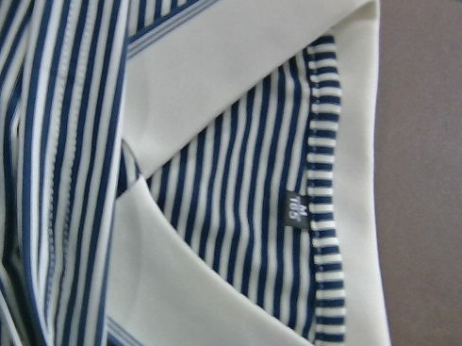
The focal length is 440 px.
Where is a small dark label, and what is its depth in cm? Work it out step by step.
Pixel: (295, 212)
Edges: (296, 193), (296, 226)
Apparent size = 226 − 193 = 33 px
Real size ≈ 1.3 cm
Distance = focal length × real size / apparent size = 440 × 1.3 / 33 = 17.3 cm
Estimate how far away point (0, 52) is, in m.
0.15
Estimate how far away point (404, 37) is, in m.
0.20
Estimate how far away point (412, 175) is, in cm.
19.2
